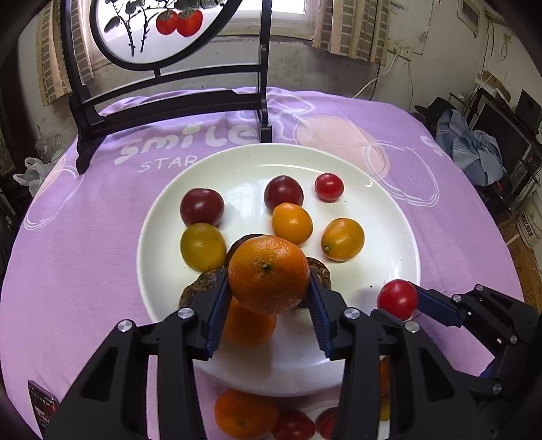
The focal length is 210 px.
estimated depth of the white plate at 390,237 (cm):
18.9
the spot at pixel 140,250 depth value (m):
0.146
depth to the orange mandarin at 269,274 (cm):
9.5
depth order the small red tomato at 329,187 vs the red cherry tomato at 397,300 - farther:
small red tomato
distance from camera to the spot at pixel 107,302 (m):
0.145
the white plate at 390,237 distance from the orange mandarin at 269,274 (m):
0.157
